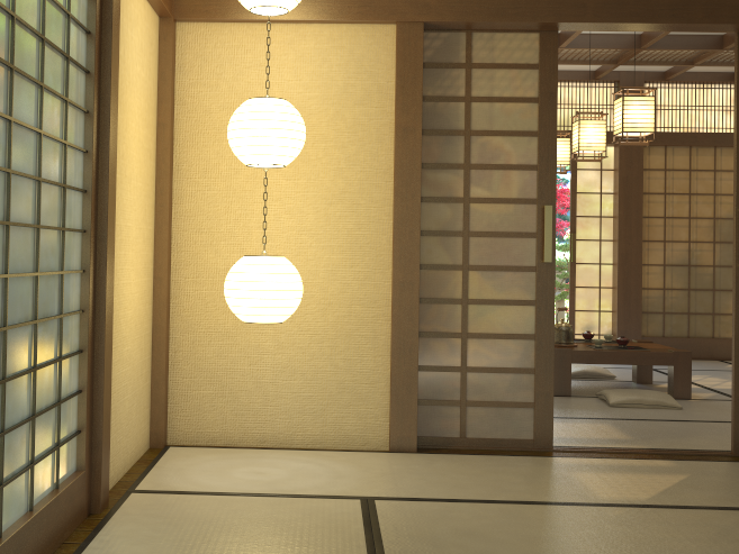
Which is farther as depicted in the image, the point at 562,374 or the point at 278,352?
the point at 562,374

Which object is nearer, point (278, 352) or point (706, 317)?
point (278, 352)

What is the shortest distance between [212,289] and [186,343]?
314 millimetres

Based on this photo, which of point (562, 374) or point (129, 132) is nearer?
point (129, 132)

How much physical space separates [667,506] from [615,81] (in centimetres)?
720

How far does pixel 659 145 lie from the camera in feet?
34.9

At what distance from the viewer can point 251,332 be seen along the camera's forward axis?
521 cm

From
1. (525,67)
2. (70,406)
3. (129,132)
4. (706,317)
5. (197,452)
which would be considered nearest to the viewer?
(70,406)

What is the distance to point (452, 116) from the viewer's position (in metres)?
5.36

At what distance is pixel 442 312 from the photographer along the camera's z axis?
17.6 feet

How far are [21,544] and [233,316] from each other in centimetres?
238

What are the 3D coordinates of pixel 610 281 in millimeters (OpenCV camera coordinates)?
(2533, 41, 10801)

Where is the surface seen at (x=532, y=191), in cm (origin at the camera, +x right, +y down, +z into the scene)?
(86, -46, 538)

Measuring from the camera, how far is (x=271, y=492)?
4.20 metres

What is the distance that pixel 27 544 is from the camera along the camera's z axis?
298cm

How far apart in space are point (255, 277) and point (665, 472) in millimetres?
2172

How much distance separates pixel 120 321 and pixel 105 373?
1.77ft

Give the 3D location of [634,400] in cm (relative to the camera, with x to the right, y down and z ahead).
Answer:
(180, 84, 702)

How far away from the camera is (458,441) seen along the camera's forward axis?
17.7ft

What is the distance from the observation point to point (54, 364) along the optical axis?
131 inches

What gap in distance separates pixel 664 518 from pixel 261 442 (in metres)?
2.08

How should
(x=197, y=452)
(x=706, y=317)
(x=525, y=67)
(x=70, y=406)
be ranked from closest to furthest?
(x=70, y=406)
(x=197, y=452)
(x=525, y=67)
(x=706, y=317)

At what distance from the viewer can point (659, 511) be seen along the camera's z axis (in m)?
4.13
